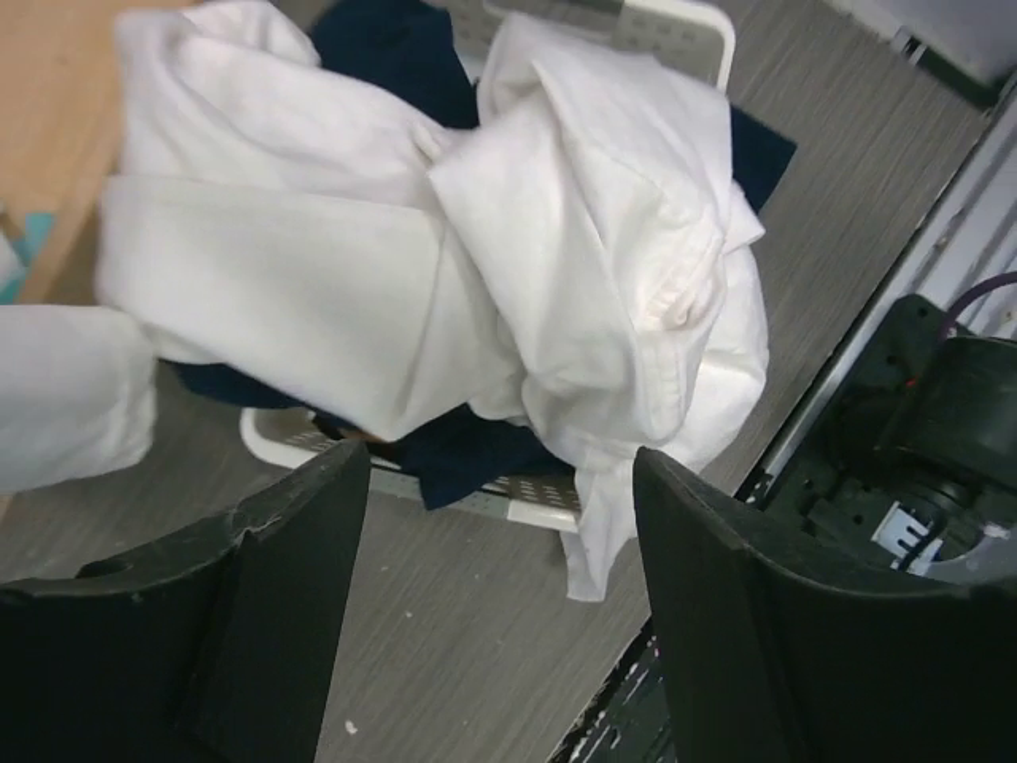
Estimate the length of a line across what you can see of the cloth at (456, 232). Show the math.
Real size: about 31.2 cm
Opposite edges: (116, 33), (751, 406)
Size in the image = sqrt((751 - 116)^2 + (406 - 33)^2) = 736 px
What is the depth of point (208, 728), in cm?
7.3
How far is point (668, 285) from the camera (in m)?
0.24
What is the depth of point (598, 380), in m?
0.24
